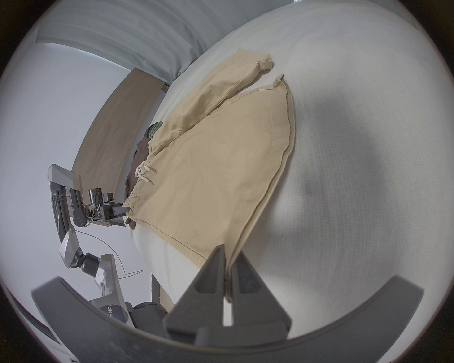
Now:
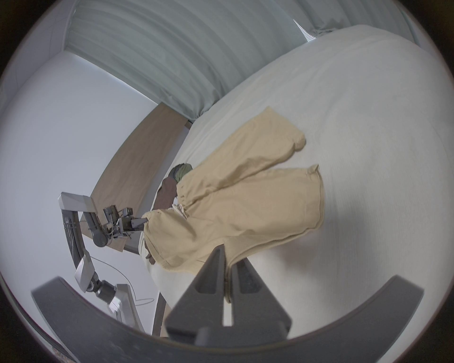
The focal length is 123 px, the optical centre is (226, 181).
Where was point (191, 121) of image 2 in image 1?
[168, 84]
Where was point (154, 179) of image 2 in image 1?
[131, 147]
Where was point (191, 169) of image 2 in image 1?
[162, 123]
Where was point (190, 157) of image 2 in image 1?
[164, 115]
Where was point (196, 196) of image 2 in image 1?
[162, 140]
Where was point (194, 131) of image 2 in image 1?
[170, 92]
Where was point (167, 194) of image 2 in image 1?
[141, 153]
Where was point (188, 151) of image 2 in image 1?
[163, 111]
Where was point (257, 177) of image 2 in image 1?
[221, 103]
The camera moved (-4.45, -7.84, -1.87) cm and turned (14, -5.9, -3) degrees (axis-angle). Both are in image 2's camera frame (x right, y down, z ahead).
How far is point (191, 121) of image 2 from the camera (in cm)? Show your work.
Match in image 1: (168, 84)
Lens distortion: too large to triangulate
Depth ≈ 136.2 cm
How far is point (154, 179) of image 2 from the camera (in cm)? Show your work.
Match in image 1: (131, 147)
Lens distortion: too large to triangulate
Depth ≈ 98.1 cm
